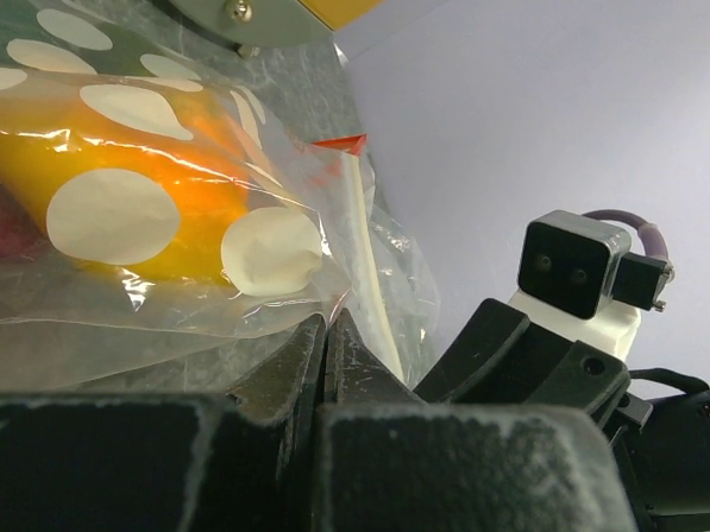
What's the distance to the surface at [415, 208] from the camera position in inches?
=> 29.7
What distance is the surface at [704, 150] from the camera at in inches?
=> 22.8
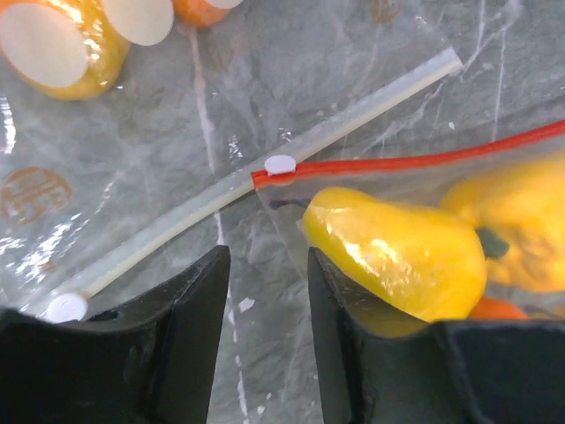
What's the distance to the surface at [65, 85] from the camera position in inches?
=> 5.5
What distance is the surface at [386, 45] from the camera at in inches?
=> 8.8
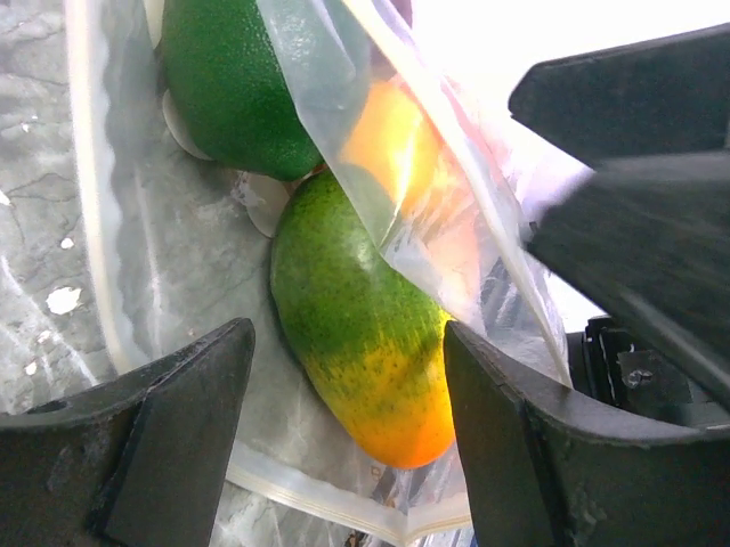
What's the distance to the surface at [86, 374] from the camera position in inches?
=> 4.5
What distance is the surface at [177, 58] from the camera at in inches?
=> 5.2
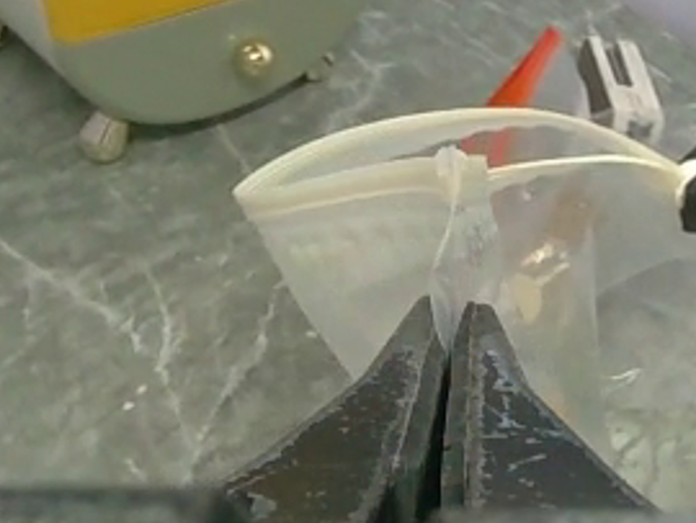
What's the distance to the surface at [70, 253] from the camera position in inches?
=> 20.8
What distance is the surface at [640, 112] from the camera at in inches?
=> 25.3
